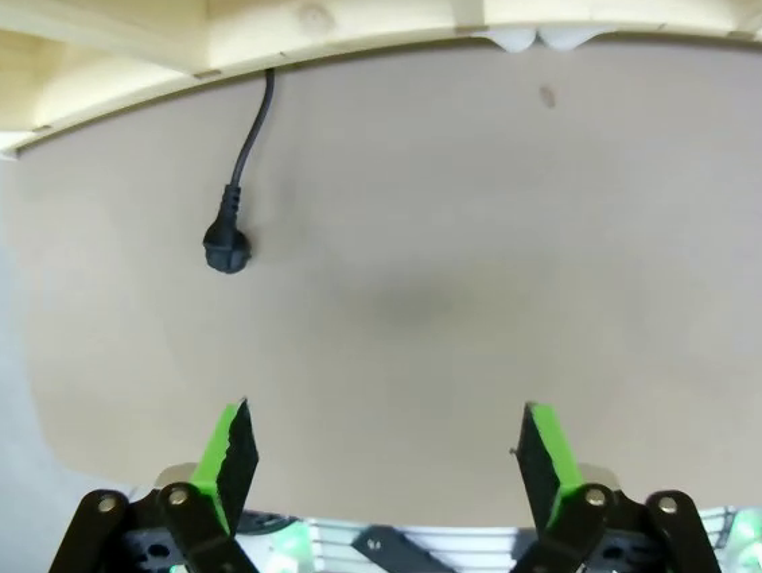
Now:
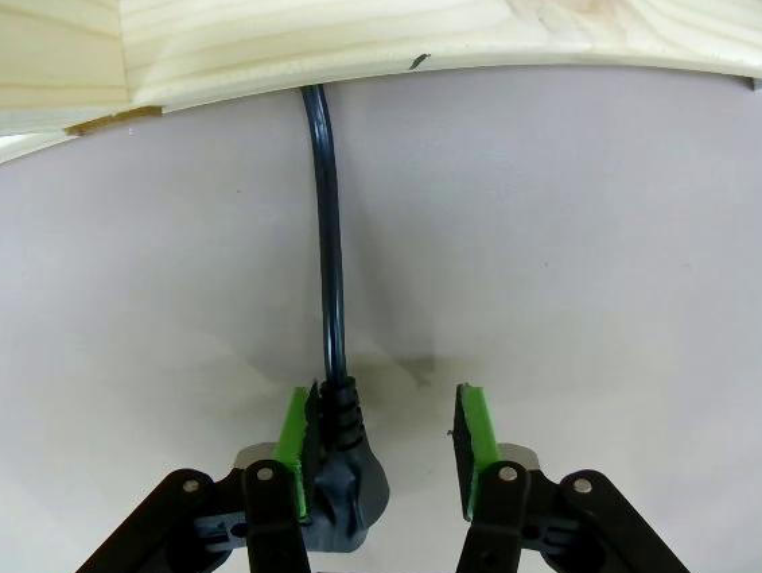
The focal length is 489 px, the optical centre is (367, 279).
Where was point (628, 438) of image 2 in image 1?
[444, 251]
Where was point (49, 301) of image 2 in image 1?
[172, 164]
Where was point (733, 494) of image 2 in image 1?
[559, 332]
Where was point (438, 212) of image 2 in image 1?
[331, 122]
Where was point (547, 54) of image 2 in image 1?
[315, 46]
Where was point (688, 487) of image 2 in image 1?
[507, 308]
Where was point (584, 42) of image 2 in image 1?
[323, 40]
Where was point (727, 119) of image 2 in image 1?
[487, 69]
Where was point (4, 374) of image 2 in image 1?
[141, 203]
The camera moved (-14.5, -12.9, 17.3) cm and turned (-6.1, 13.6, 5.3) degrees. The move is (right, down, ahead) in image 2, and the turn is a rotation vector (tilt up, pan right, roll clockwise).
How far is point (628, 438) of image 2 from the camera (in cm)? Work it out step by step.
In image 1: (444, 251)
Lens distortion: too large to triangulate
Depth by eye ≈ 18.4 cm
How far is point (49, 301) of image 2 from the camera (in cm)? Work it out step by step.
In image 1: (172, 164)
Lens distortion: too large to triangulate
Depth by eye ≈ 16.4 cm
